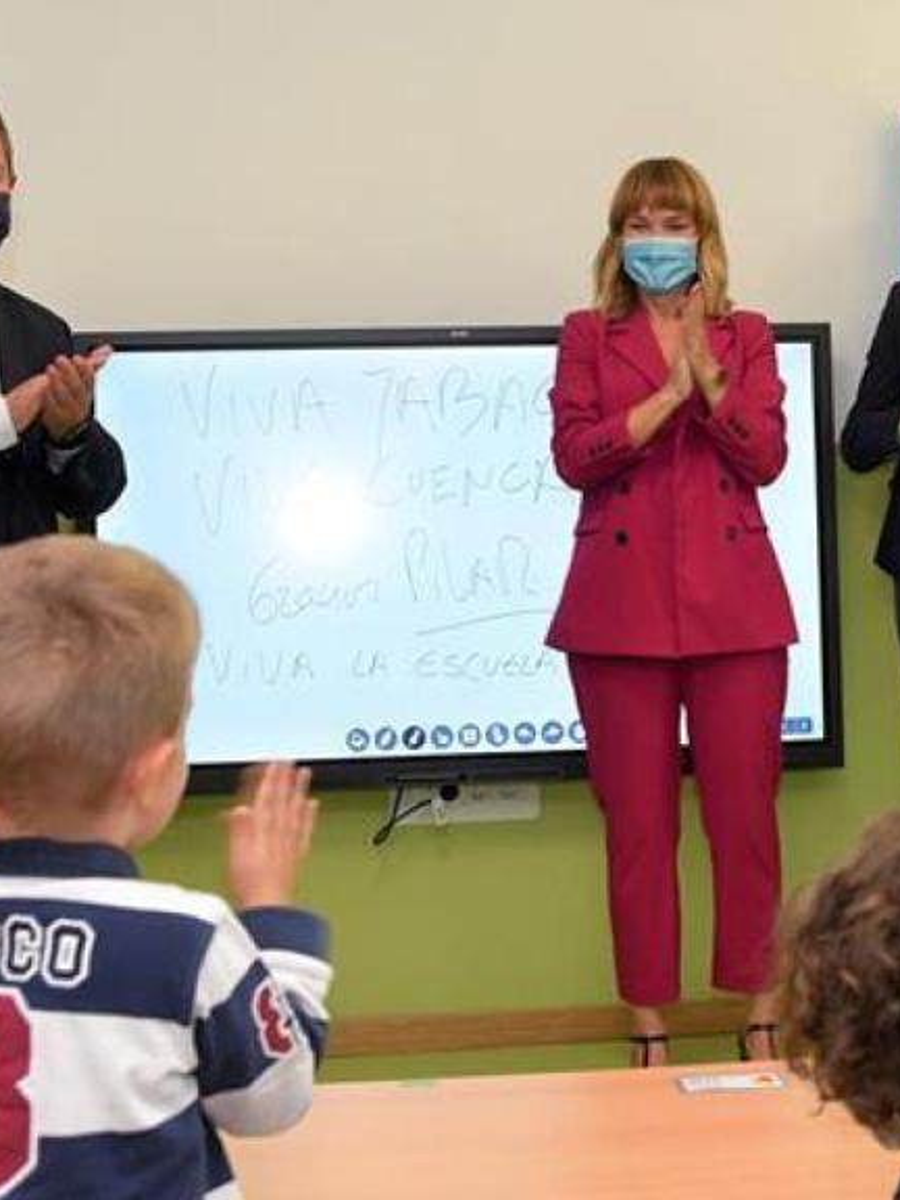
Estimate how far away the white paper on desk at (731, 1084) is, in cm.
161.1
